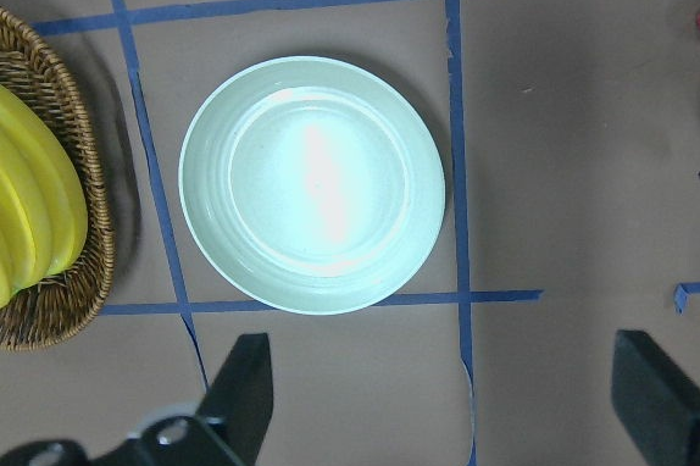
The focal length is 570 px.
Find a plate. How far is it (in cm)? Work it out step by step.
Pixel: (312, 177)
Edges: (179, 185), (444, 185)
Size in the image = 444 − 179 = 265 px
True size ≈ 19.6 cm
Distance from the camera = focal length × true size / size in the image = 570 × 19.6 / 265 = 42.2 cm
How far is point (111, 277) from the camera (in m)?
0.439
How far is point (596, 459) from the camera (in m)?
0.508
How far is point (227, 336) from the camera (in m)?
0.491
